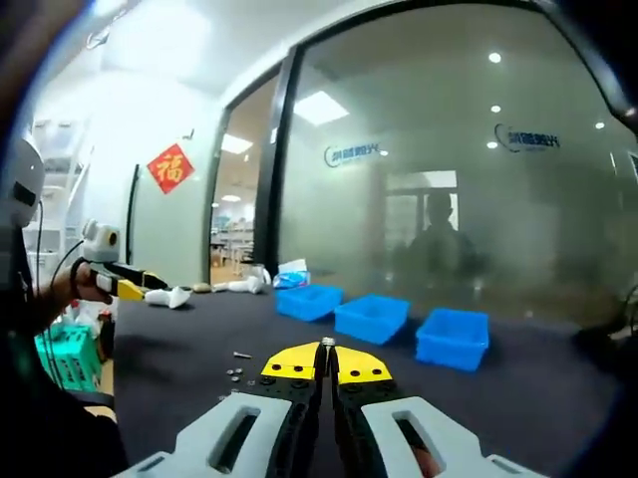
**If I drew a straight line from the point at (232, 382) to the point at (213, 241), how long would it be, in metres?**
Around 1.692 m, point to point.

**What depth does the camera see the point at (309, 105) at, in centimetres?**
The camera is 89.0 cm from the point at (309, 105).

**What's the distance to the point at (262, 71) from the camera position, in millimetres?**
1200 mm or so.

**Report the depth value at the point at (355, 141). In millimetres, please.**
That's 730 mm.

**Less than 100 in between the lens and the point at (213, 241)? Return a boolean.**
true

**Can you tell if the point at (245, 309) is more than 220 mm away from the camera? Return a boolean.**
true

